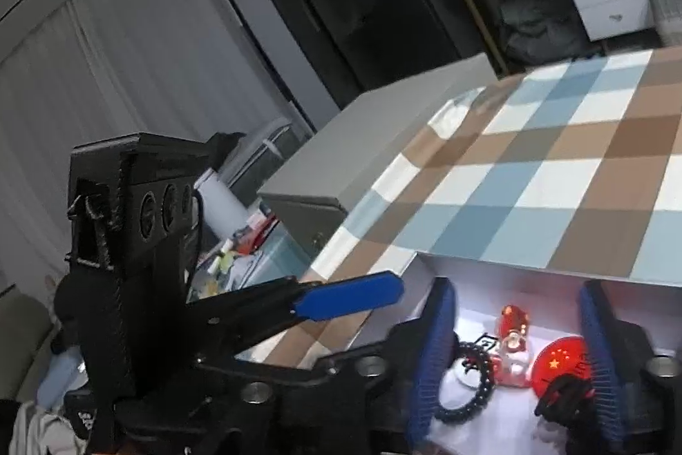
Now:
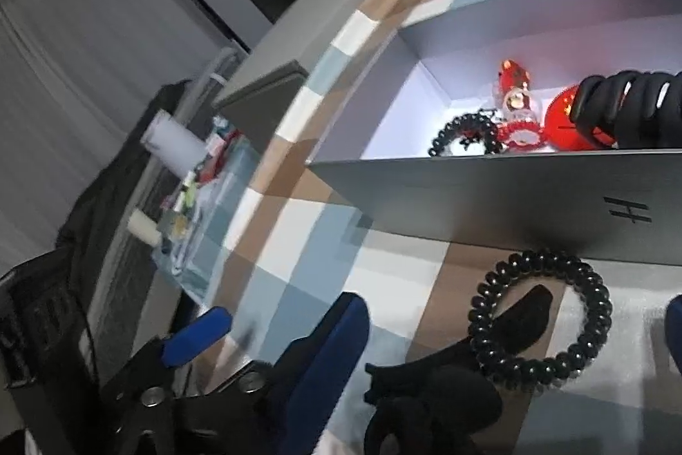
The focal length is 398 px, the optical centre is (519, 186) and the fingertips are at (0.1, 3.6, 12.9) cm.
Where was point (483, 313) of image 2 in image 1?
out of view
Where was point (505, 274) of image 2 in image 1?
out of view
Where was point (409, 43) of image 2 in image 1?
[428, 265]
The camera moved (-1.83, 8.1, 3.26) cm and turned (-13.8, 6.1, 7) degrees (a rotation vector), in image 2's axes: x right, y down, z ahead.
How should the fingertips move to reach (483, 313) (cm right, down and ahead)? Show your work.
In image 1: out of view, so can't triangulate
Estimated depth ≈ 13.7 cm
Right of the camera = (x - centre x) × depth / focal length = (483 - 519) × 13.7 / 398 = -1.2 cm
Down from the camera = (y - centre y) × depth / focal length = (313 - 186) × 13.7 / 398 = 4.4 cm
Offset = (right, down, depth) - fingertips = (-1.2, 4.4, 13.7) - (0.1, 3.6, 12.9) = (-1.3, 0.8, 0.8) cm
Is that point where the fingertips would close? maybe
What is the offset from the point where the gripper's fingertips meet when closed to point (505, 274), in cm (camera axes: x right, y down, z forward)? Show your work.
In image 1: out of view, so can't triangulate
Estimated depth ≈ 14.6 cm
Right of the camera = (x - centre x) × depth / focal length = (505 - 519) × 14.6 / 398 = -0.5 cm
Down from the camera = (y - centre y) × depth / focal length = (274 - 186) × 14.6 / 398 = 3.2 cm
Offset = (right, down, depth) - fingertips = (-0.5, 3.2, 14.6) - (0.1, 3.6, 12.9) = (-0.6, -0.4, 1.7) cm
Is that point where the fingertips would close? no
